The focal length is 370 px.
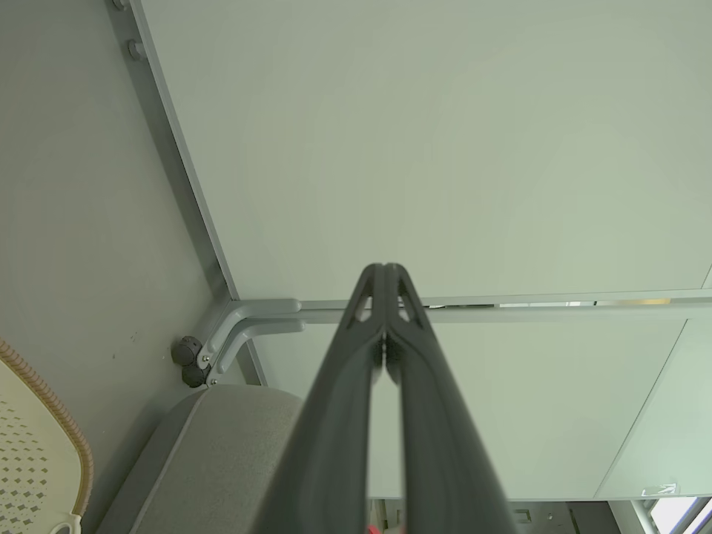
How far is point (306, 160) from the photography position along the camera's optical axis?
72.9 cm

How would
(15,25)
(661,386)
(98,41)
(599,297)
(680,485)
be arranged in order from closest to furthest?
(15,25) < (98,41) < (599,297) < (661,386) < (680,485)

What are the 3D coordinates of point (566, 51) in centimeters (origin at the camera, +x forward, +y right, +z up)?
(56.8, 35.2, 36.1)

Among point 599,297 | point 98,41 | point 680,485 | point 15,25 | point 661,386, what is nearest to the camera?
point 15,25

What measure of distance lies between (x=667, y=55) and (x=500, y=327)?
650mm

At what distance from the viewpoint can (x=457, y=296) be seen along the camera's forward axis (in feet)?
2.903

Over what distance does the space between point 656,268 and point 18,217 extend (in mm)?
1186

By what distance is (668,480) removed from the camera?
3.959 ft

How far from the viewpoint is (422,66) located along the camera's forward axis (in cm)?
61.0

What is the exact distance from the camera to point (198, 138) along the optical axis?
2.372 feet

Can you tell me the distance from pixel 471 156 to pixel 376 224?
0.791ft

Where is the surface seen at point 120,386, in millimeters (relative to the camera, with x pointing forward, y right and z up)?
(661, -419, -214)

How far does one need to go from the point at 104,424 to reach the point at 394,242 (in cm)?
63.7

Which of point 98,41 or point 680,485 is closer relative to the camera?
point 98,41

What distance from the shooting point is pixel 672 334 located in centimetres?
87.1

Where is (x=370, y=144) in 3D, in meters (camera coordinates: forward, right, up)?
(0.698, 0.029, 0.238)

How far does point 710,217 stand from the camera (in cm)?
70.0

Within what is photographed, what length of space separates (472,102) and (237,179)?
488 millimetres

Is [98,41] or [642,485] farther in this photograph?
[642,485]

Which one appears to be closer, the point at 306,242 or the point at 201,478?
the point at 201,478

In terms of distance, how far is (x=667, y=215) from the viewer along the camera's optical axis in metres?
0.709

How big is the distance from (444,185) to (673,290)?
62.4 centimetres

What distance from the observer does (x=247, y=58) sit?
63.3cm
